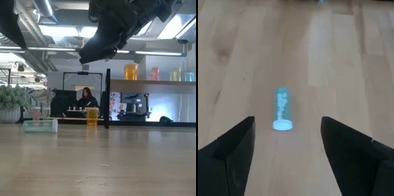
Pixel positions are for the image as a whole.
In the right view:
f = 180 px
Is the bottle near (x=282, y=109) still farther away than 10 inches along the line the tool tip is pointing?

no

